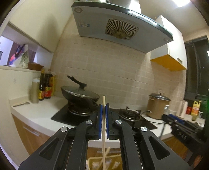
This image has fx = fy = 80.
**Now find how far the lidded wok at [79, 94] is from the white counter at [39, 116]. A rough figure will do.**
297 millimetres.

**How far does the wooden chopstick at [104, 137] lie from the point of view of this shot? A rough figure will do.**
114 millimetres.

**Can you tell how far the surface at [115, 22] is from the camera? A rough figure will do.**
516 millimetres.

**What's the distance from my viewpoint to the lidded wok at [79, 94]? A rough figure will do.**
461 millimetres.

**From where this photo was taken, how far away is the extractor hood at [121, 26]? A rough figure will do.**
549 millimetres.

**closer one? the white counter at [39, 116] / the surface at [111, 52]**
The white counter at [39, 116].

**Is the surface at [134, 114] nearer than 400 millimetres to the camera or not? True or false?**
False.

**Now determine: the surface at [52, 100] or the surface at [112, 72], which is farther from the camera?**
The surface at [112, 72].

